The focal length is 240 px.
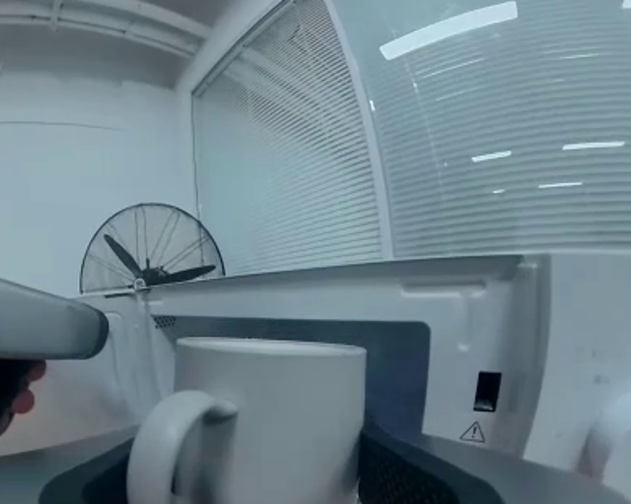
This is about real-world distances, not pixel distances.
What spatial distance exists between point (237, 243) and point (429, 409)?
112.7cm

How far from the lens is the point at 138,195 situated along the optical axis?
1290mm

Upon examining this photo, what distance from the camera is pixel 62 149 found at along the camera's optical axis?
977 millimetres

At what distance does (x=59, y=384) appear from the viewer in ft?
0.425

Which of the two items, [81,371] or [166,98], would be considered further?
[166,98]

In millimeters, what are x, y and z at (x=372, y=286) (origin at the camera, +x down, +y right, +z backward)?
(18, 32, -136)

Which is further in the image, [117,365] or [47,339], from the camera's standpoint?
[117,365]

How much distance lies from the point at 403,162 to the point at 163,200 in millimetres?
1396

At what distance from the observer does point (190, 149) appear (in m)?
1.415

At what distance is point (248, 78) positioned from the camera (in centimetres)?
114.6

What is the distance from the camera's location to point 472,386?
0.107 metres

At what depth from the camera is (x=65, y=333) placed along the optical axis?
60 millimetres

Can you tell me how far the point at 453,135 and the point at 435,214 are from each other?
22.3cm

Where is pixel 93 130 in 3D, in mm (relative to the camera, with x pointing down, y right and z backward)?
(-864, -1323, -1135)

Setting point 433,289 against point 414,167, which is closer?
point 433,289

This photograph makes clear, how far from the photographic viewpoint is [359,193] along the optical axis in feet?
2.642

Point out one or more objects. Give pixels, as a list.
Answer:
- handle [166, 485]

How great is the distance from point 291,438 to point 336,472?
25 mm
